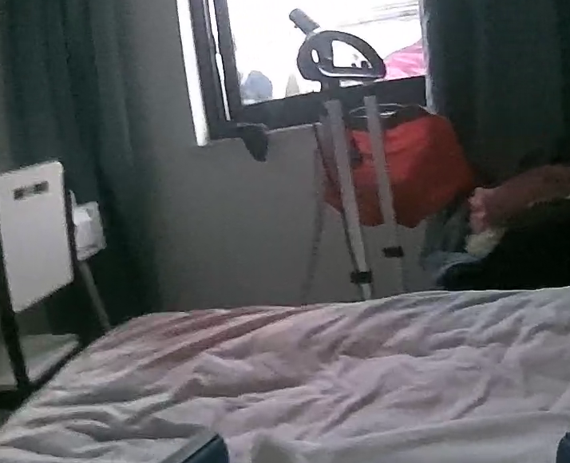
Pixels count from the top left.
(1) Identify the one closer to the camera: the spot at (358, 326) or the spot at (259, 22).
Options: the spot at (259, 22) | the spot at (358, 326)
Solution: the spot at (358, 326)
(2) what's the real distance the spot at (65, 203) to the spot at (358, 326)
Options: 2.06 m | 5.83 m | 3.46 m | 1.23 m
Solution: 1.23 m
(3) what is distance of the spot at (140, 130) to the camera
Options: 3.78 m | 2.10 m | 0.65 m | 1.17 m
Solution: 2.10 m
